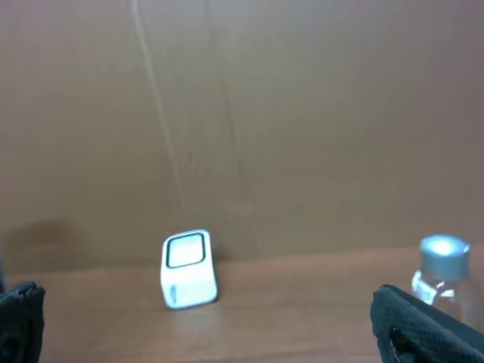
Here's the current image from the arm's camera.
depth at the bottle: 24.8 cm
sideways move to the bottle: Right 17.4 cm
